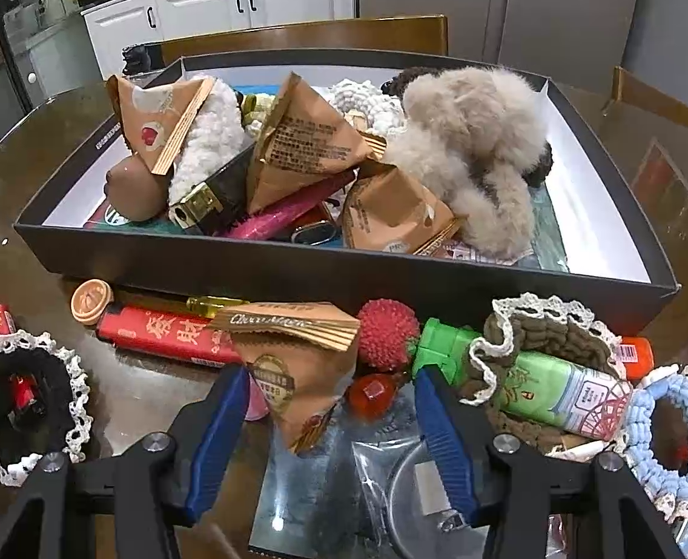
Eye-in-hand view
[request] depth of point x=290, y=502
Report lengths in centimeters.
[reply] 11.1cm
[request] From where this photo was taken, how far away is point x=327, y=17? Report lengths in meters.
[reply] 1.247m
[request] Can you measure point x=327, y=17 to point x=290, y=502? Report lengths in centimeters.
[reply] 161.6cm
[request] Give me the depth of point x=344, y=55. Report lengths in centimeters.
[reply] 25.5cm
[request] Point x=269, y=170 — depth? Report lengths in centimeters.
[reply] 13.3cm
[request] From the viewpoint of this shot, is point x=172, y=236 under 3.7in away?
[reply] No
